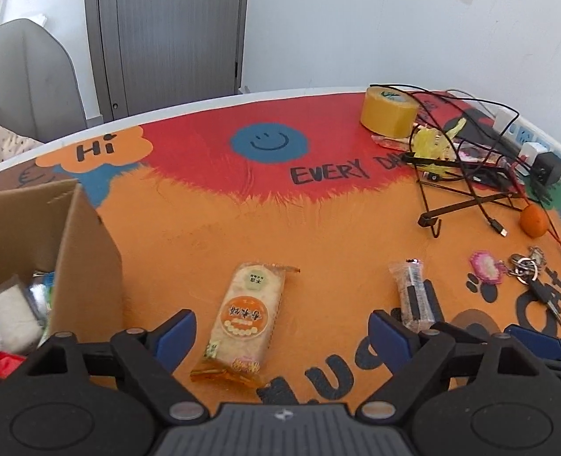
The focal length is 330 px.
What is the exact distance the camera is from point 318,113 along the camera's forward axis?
0.456 meters

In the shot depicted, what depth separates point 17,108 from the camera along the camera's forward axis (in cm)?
58.0

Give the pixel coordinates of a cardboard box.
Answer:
(79, 259)

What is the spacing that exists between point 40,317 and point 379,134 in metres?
0.441

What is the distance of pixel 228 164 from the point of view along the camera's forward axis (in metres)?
0.352

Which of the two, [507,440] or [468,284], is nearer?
[507,440]

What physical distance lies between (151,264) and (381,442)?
23.9 cm

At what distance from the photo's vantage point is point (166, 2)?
134.2cm

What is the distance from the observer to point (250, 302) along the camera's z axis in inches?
8.37

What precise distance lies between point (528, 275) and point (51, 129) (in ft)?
3.255

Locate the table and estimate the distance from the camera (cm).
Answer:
[207,224], 28.9 cm

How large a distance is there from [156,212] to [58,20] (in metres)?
1.632

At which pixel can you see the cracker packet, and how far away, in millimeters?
(247, 321), 203 millimeters

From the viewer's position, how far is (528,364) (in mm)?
68

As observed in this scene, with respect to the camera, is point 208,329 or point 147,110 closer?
point 208,329

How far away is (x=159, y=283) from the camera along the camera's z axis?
24.1 cm

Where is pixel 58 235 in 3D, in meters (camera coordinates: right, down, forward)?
(-0.149, 0.004, 0.184)

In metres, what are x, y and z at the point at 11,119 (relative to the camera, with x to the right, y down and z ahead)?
(-0.669, -0.276, 0.577)

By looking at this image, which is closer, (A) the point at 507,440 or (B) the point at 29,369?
(A) the point at 507,440

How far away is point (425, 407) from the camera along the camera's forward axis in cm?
5.7
